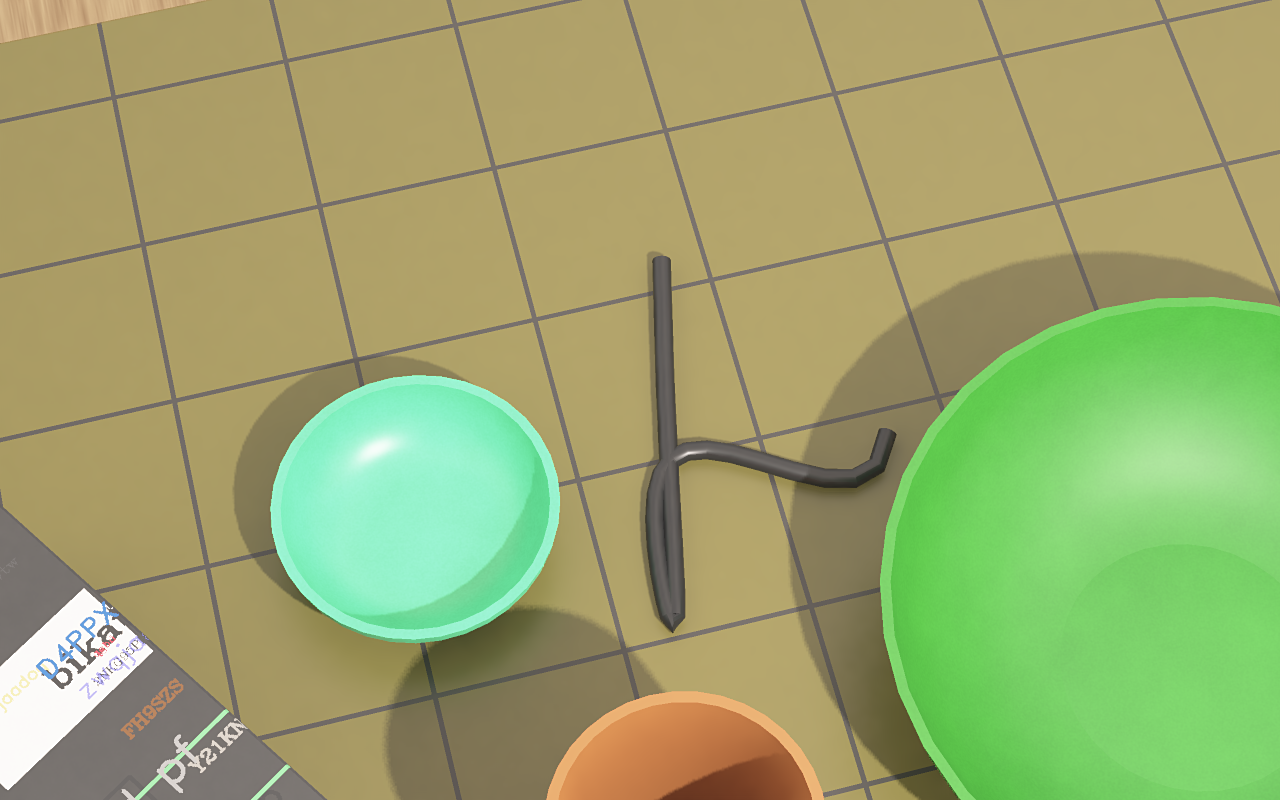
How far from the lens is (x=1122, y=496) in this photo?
82.1 cm

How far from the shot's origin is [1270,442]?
817mm

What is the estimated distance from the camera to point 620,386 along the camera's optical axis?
0.85 m

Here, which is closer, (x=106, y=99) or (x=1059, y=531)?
(x=1059, y=531)

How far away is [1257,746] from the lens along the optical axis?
0.79 m

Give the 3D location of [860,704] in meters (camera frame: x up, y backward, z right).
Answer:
(-0.090, -0.799, 0.065)

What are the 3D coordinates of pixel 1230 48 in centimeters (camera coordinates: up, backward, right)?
(11.8, -90.2, 19.8)

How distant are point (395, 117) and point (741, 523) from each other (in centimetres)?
18.5

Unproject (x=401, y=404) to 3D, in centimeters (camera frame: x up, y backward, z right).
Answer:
(-0.1, -82.5, -7.3)

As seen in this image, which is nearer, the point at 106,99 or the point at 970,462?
the point at 970,462

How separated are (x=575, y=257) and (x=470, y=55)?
86mm

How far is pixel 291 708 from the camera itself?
799mm

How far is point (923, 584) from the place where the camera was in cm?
78.4

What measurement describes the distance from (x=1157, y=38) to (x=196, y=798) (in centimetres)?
41.5

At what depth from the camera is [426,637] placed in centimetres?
78.2

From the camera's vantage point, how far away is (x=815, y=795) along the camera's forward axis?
0.69 meters

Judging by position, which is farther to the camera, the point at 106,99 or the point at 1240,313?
the point at 106,99

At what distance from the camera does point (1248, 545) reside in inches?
32.15

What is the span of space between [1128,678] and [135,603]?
0.979 feet

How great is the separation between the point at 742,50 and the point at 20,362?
25.8 centimetres

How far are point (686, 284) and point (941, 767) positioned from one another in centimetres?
20.0
